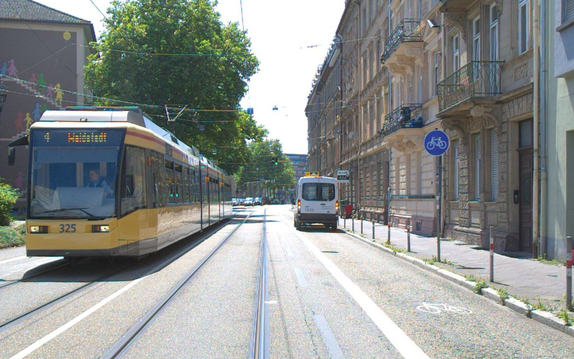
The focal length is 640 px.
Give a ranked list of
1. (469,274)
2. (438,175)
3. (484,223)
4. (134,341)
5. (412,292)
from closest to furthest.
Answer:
(134,341), (412,292), (469,274), (484,223), (438,175)

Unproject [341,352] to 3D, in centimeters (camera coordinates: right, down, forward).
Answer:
(55, 167, 648)

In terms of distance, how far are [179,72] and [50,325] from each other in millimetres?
37321

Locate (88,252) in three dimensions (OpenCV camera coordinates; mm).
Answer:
(-3990, 1389, 12914)

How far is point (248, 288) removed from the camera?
11145mm

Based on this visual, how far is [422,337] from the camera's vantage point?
7.31 metres

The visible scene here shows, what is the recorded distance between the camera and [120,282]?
11812 mm

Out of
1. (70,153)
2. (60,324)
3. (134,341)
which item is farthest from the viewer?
(70,153)

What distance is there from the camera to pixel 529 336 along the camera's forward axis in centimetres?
749

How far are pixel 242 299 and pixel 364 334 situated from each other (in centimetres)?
305

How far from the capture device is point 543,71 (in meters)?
15.1

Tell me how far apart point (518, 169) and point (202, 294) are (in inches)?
421

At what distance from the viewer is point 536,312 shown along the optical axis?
884cm

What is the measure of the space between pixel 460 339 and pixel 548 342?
3.23ft

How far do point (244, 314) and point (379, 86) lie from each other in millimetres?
29764

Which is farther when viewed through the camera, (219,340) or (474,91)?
(474,91)

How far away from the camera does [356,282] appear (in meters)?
11.9

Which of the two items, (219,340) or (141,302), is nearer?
(219,340)

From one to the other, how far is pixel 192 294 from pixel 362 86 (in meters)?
34.8

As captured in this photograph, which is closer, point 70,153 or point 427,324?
point 427,324

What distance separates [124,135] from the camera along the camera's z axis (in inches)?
543

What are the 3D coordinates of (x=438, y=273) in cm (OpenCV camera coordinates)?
(326, 193, 1386)

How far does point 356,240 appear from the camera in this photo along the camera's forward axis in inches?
957
